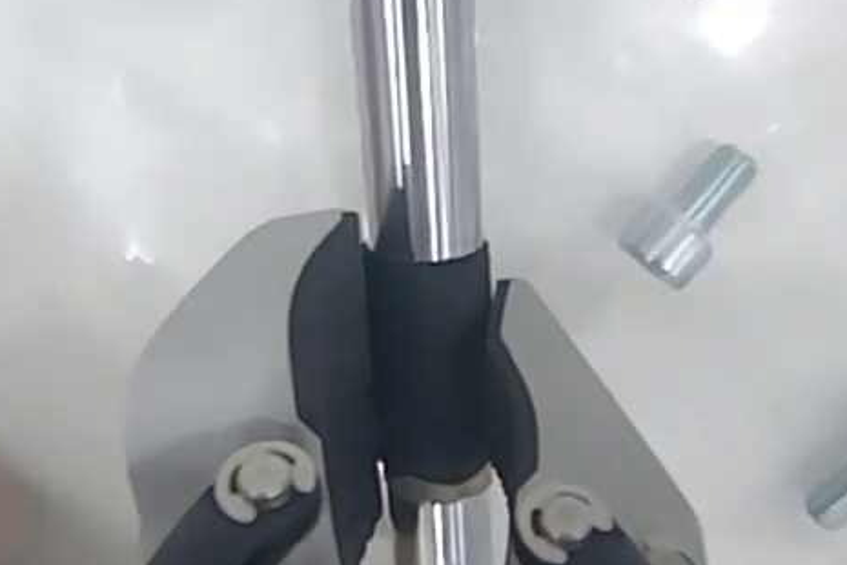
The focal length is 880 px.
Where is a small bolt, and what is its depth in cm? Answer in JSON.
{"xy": [667, 232], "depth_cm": 13.9}
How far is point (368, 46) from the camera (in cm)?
11.1
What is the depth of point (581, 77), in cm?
13.1
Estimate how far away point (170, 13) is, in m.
0.129
